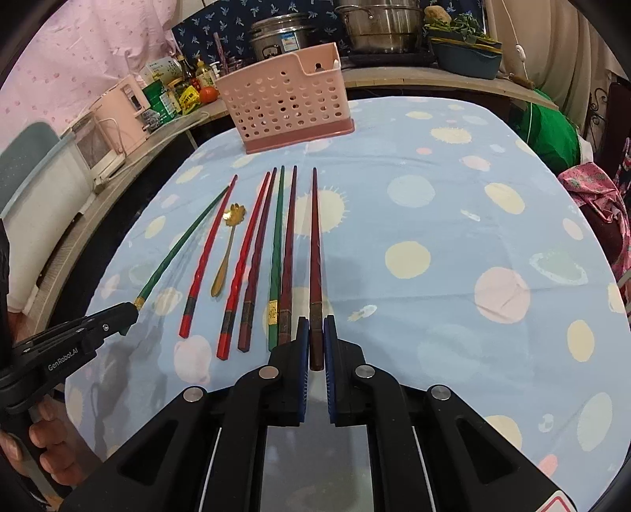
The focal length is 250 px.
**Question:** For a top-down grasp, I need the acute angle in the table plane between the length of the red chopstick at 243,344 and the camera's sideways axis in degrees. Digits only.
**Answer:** 79

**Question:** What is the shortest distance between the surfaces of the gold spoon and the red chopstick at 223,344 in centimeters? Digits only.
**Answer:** 1.3

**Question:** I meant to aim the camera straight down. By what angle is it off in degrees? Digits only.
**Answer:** 41

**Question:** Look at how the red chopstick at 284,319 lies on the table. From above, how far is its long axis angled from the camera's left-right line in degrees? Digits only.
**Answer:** 84

